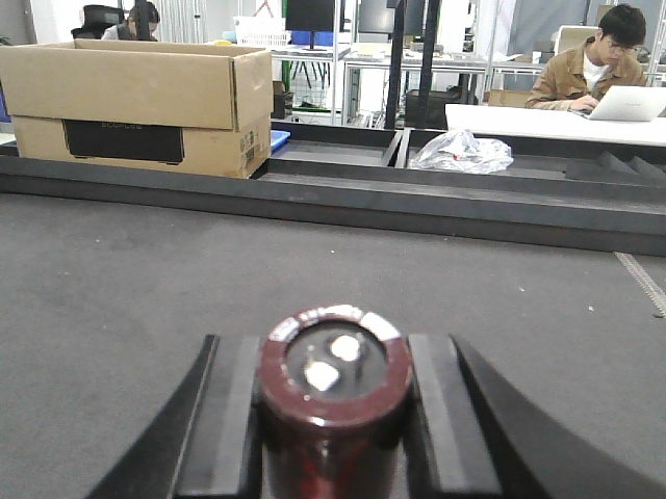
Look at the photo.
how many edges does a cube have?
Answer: 12 edges
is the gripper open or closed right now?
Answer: closed around something
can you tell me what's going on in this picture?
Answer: a gripper has a shiny dark red round object between its fingers over a grey surface, with a dark rail, a cardboard box, a clear plastic bag and a person at a laptop in the background.
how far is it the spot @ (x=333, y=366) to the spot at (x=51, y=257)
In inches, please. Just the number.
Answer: 33.9
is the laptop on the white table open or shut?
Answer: it's open
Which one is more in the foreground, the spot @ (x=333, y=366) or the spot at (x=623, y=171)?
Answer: spot @ (x=333, y=366)
